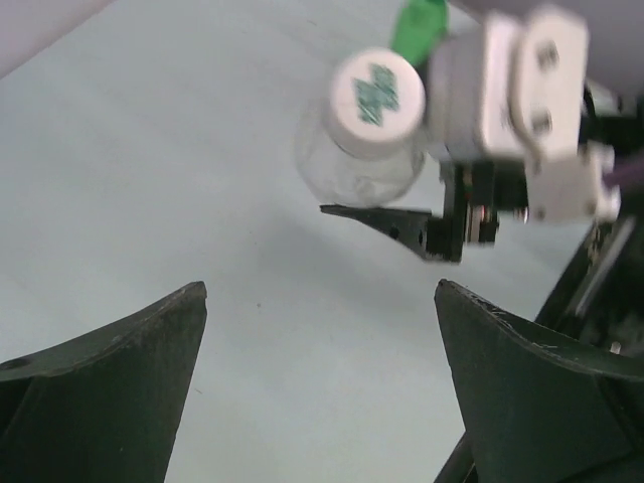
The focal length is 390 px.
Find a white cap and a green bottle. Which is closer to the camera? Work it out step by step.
White cap: at (376, 79), depth: about 11.8 cm
Green bottle: at (424, 19), depth: about 42.3 cm
Comparison: 11.8 < 42.3
Closer to the camera: white cap
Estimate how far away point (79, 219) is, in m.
0.45
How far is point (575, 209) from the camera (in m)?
0.11
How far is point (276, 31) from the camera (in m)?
0.55
